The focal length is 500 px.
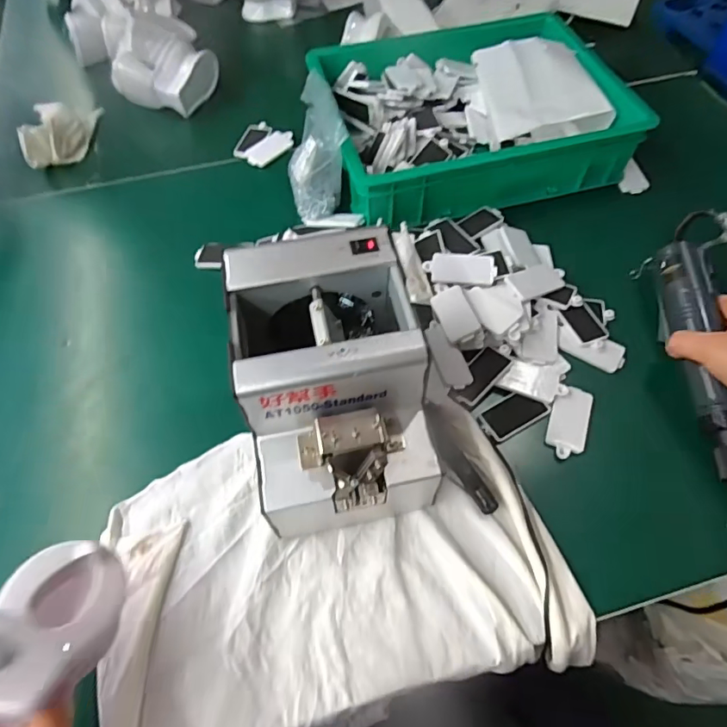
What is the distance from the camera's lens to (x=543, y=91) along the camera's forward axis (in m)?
0.589

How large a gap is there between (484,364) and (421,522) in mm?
155

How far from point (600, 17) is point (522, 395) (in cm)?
63.8

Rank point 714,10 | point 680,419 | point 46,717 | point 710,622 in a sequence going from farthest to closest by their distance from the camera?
point 714,10, point 710,622, point 680,419, point 46,717

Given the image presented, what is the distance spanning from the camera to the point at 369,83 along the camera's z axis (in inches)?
24.20

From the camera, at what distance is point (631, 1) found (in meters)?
0.737

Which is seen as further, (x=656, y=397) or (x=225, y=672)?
(x=656, y=397)

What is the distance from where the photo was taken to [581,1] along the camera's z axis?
737mm

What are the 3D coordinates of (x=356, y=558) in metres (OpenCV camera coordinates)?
(-0.006, 0.151, 0.388)

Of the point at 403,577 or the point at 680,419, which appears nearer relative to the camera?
the point at 403,577

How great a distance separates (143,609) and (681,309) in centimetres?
51.8

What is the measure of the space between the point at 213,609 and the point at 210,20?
0.878 metres

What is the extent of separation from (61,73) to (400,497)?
1306 millimetres

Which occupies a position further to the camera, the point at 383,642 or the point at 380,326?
the point at 380,326

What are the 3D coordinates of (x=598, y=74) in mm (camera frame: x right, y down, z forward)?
(272, -335, 579)

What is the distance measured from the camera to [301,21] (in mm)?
825

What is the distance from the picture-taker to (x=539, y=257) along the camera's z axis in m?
0.533

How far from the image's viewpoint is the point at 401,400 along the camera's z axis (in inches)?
14.32

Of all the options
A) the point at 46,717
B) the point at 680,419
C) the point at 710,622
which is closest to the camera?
the point at 46,717

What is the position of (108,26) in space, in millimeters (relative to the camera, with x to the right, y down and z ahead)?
(-355, -469, 695)

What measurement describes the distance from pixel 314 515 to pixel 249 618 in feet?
0.282

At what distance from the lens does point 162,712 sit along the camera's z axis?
33.7 cm

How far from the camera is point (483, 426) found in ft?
1.438
